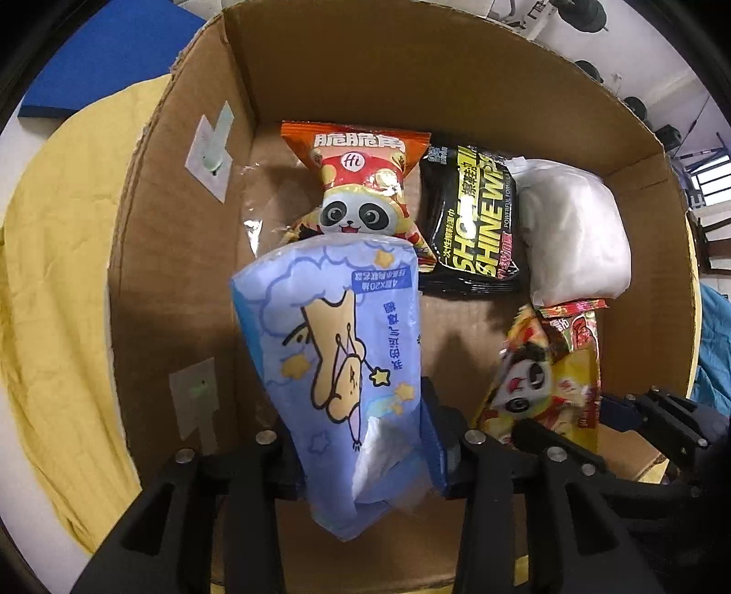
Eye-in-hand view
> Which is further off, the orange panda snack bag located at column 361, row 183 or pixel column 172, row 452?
the orange panda snack bag located at column 361, row 183
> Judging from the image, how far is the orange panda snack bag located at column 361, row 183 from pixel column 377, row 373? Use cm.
around 8.2 centimeters
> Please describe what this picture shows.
The picture shows a black gripper at an open cardboard box holding several packaged goods, including panda-themed snack bags, a black pack of shoe wipes, a blue cartoon pack and a white bundle.
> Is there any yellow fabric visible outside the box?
Yes, there is.
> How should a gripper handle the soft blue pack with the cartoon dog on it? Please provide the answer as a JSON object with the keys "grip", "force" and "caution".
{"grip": "Hold the pack by its opposite sides", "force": "gentle", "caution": "Avoid squeezing hard, as the soft wrapping may crumple or tear"}
